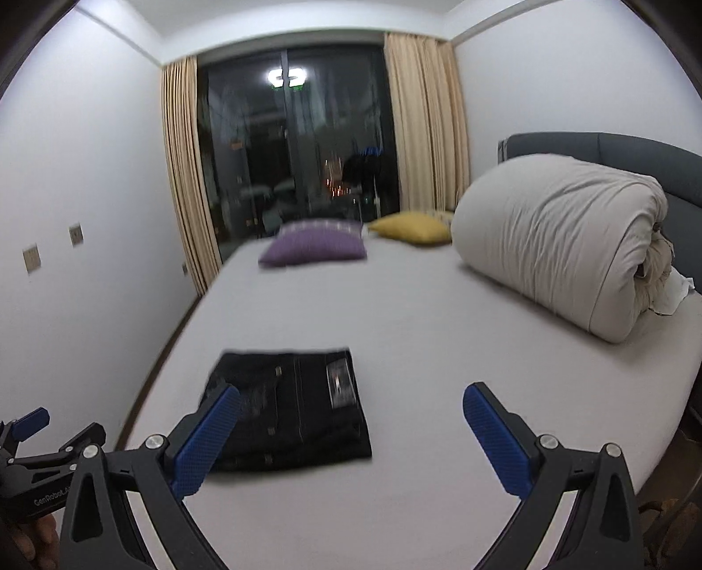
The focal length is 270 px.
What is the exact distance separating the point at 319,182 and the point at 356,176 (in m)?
0.58

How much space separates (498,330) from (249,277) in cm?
84.5

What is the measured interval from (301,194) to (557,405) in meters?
2.99

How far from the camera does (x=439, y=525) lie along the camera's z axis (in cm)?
20.4

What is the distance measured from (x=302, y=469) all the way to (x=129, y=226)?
196.1 cm

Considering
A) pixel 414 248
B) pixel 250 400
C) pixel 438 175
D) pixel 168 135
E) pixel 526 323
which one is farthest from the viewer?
pixel 438 175

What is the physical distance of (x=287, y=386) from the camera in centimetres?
39.9

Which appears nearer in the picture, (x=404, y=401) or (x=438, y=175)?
(x=404, y=401)

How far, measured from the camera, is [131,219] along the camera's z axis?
143.6 centimetres

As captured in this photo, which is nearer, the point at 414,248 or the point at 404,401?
the point at 404,401

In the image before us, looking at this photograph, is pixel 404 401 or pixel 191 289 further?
pixel 191 289

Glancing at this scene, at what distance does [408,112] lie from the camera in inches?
87.39

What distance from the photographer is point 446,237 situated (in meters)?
1.15

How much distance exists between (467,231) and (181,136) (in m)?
2.44

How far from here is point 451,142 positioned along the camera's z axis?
7.744 ft

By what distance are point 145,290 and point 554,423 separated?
7.309ft

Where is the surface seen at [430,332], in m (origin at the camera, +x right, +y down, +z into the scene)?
(0.169, 0.098, 0.557)

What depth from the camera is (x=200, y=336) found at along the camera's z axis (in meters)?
0.62

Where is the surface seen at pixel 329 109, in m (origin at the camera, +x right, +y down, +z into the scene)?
(-0.233, -1.960, 2.588)

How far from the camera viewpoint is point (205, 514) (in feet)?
0.72

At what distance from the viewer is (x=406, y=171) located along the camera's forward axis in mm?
2477

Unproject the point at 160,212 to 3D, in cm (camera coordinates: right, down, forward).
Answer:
(-160.2, -64.5, 184.4)

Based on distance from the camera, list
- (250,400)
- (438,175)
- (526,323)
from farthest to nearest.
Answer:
(438,175), (526,323), (250,400)
